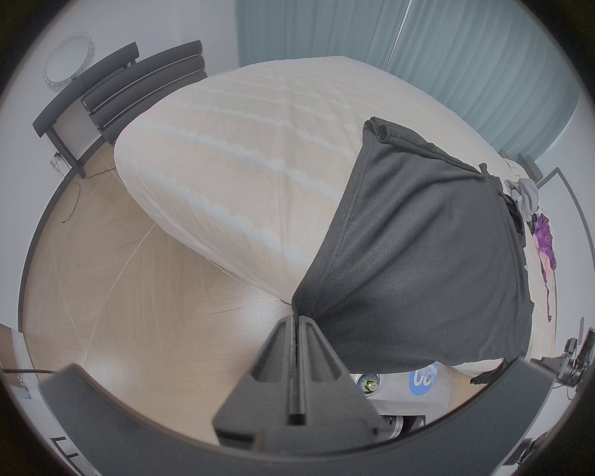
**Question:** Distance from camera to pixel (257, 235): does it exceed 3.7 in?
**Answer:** Yes

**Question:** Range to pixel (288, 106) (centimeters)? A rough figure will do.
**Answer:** 22 cm

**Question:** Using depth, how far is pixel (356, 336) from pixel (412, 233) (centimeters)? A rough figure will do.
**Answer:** 11 cm

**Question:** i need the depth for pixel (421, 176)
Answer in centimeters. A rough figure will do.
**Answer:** 17 cm

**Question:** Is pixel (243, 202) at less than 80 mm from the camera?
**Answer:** No

